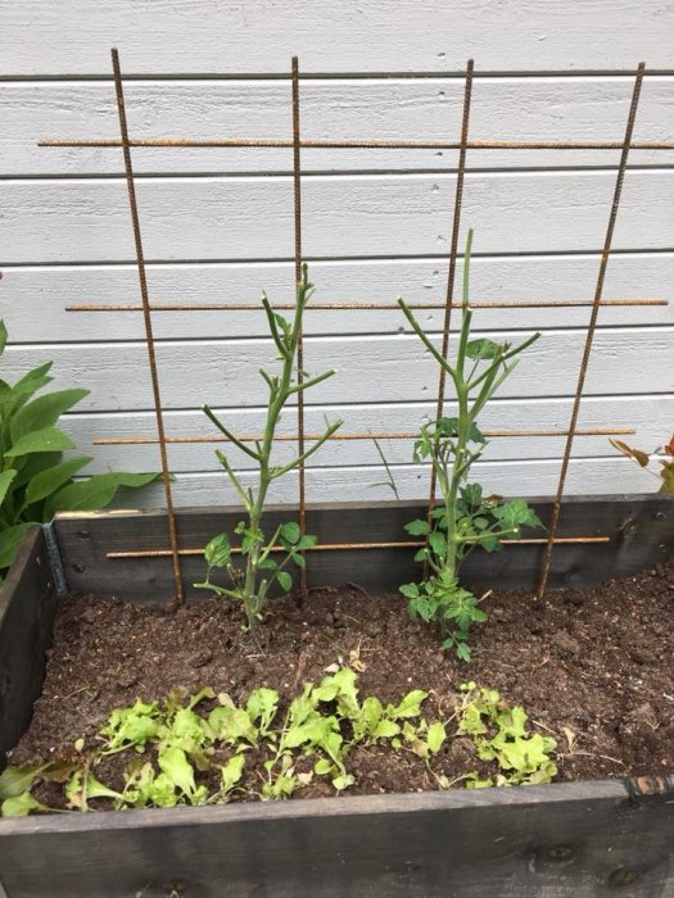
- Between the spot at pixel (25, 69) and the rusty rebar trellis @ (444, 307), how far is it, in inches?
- 21.6 inches
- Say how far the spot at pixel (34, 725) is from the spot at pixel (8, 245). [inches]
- 22.7 inches
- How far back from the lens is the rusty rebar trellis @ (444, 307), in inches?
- 40.3 inches
